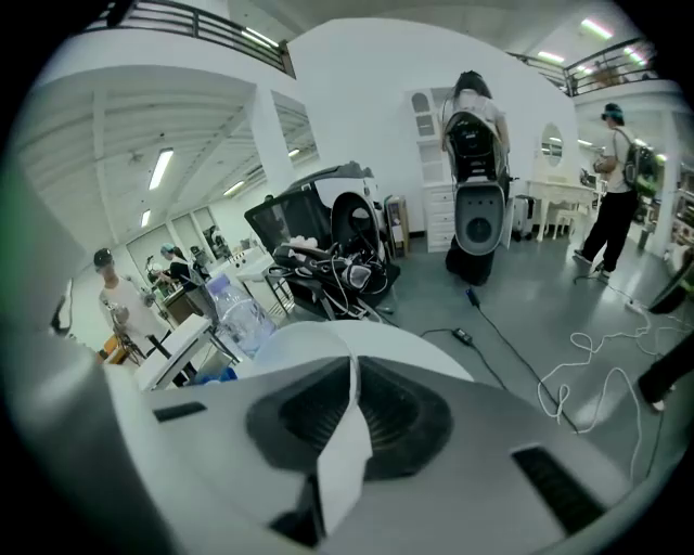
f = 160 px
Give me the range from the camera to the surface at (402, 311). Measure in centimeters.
The distance between the lens and the surface at (402, 311) is 119.9 centimeters.
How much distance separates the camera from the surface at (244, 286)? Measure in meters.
In this image, the depth of the surface at (244, 286) is roughly 1.500 meters.
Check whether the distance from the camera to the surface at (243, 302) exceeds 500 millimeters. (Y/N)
N
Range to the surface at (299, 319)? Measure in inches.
The camera is separated from the surface at (299, 319) by 59.3 inches.
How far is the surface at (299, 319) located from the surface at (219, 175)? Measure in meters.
A string stretched from the surface at (299, 319) to the surface at (219, 175) would measure 4.661 meters.
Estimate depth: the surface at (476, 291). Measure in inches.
The z-distance from the camera to the surface at (476, 291) is 45.0 inches.
